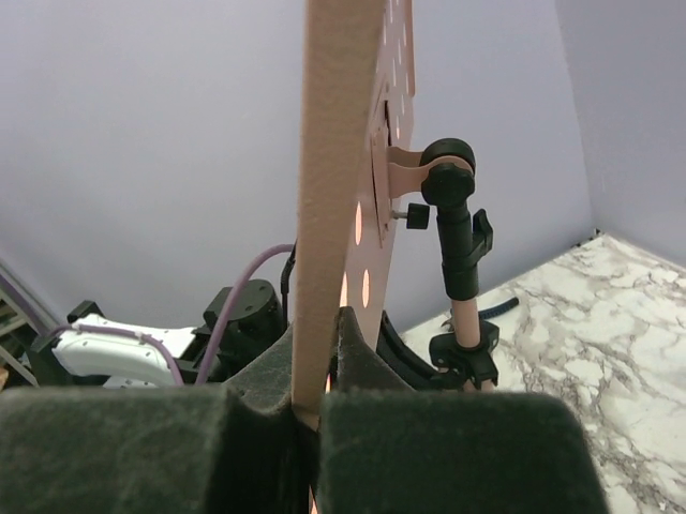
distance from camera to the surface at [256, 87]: 26.4 inches.
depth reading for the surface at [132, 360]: 18.4 inches.
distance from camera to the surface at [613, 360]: 24.8 inches.
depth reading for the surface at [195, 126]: 26.6 inches.
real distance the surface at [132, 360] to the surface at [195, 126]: 15.3 inches.
